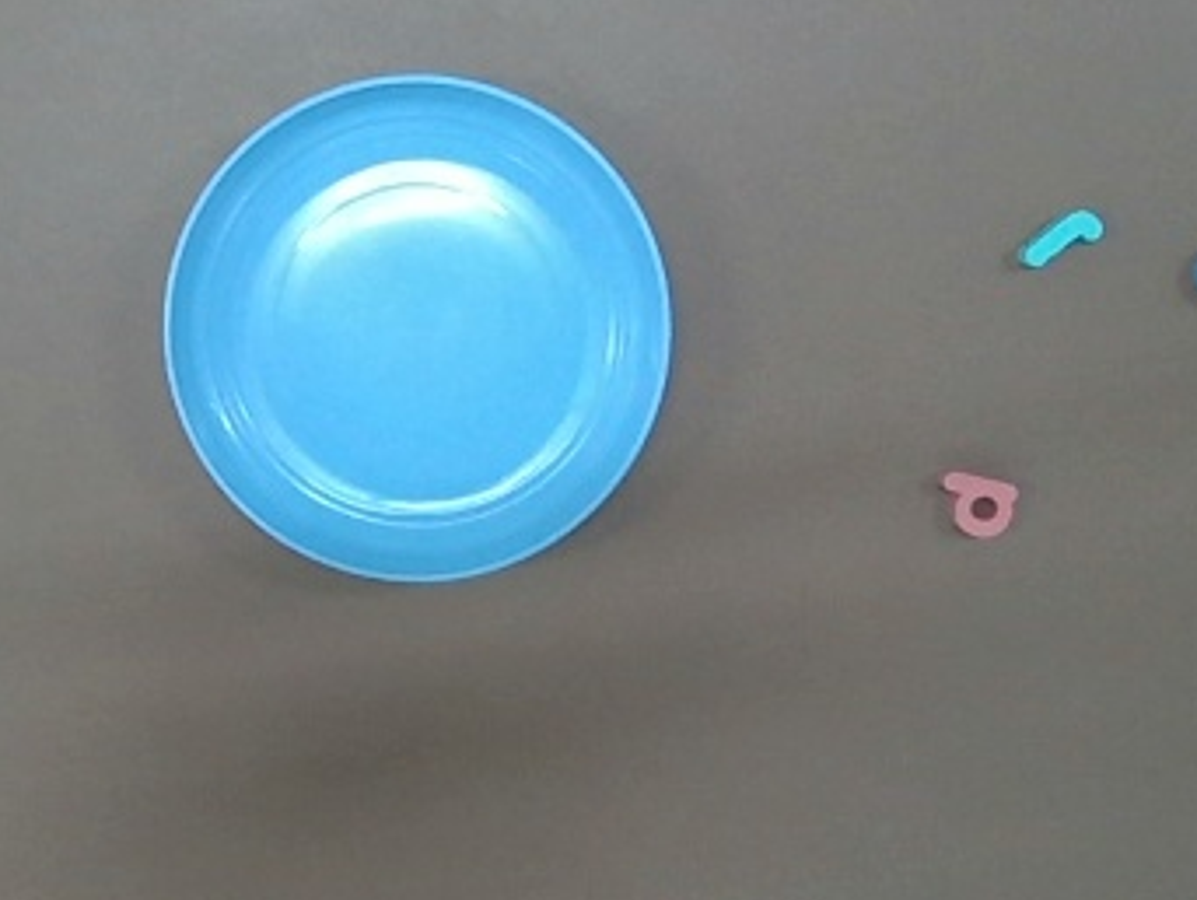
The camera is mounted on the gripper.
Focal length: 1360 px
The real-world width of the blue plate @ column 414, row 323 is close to 7.7in.
